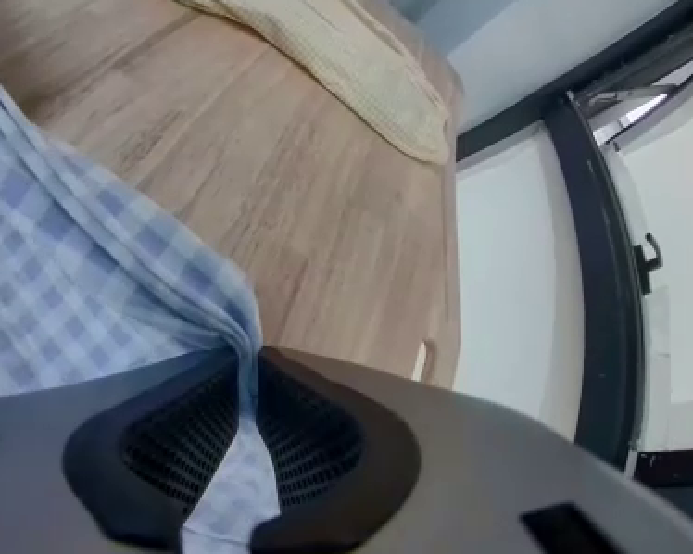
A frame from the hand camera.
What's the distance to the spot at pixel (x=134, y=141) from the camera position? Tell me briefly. The depth of the spot at pixel (x=134, y=141) is 5.4 in.
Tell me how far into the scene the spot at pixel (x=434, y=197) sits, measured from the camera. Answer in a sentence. Relative to the camera, the spot at pixel (x=434, y=197) sits at a depth of 14.3 in.
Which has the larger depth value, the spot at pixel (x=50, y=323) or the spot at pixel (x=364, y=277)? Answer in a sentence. In terms of distance to the camera, between the spot at pixel (x=50, y=323) and the spot at pixel (x=364, y=277) the larger belongs to the spot at pixel (x=364, y=277).
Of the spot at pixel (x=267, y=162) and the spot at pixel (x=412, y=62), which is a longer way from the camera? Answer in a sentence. Between the spot at pixel (x=267, y=162) and the spot at pixel (x=412, y=62), the more distant from the lens is the spot at pixel (x=412, y=62).
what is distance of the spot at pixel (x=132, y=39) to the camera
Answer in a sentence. Along the camera's viewing axis, the spot at pixel (x=132, y=39) is 5.2 in out.
